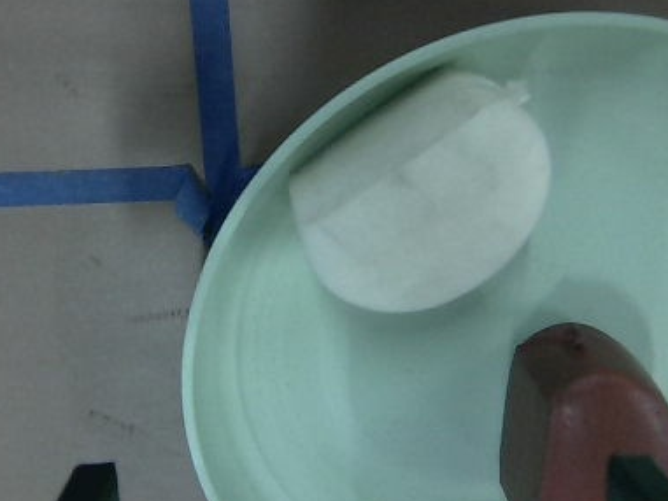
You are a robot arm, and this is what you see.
### Work out how far the spot at pixel (14,389) is from the camera's viewpoint.
9.5 in.

### Work out how far the spot at pixel (474,326) is from the camera's viewpoint.
9.6 in.

### Work out how far the spot at pixel (546,72) is from the camera's viewpoint.
8.3 in.

### Work out how far the spot at pixel (642,323) is from the camera's viewpoint.
9.8 in.

